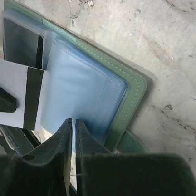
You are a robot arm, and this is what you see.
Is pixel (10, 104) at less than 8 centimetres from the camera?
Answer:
No
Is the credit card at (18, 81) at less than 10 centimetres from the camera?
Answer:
No
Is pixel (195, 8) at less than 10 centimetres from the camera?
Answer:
Yes
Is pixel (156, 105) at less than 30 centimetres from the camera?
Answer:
Yes
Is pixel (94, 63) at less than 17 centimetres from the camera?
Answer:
Yes
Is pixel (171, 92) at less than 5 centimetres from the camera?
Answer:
No
